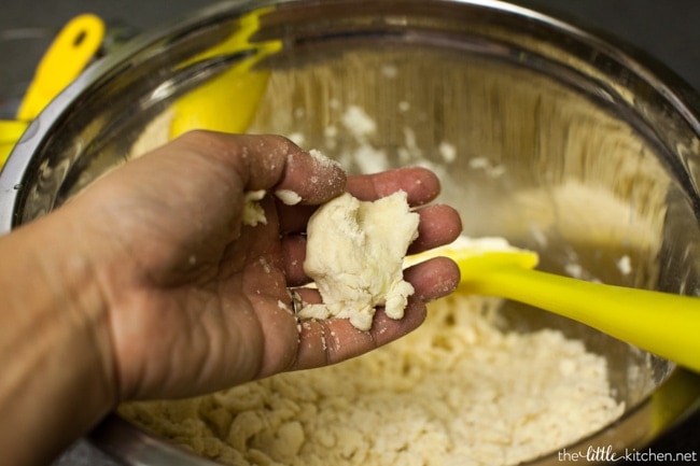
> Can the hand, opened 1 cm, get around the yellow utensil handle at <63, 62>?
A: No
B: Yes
A
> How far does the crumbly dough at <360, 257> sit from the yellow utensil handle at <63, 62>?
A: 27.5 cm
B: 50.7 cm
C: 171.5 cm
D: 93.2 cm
A
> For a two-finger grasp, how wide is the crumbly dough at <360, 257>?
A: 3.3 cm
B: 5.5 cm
B
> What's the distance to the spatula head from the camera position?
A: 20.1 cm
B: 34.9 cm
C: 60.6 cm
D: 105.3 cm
C
